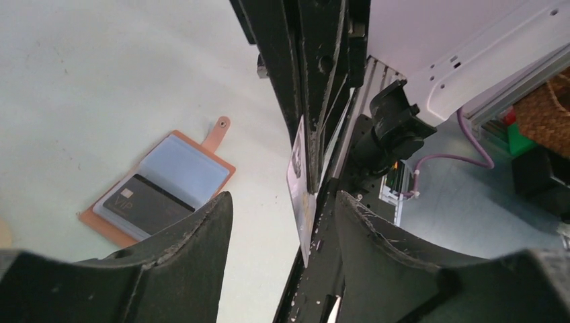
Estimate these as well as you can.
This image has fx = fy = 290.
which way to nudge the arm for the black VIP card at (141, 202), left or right left
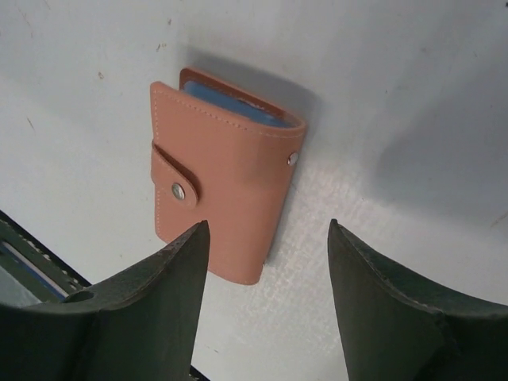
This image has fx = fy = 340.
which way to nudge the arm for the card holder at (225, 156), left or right left
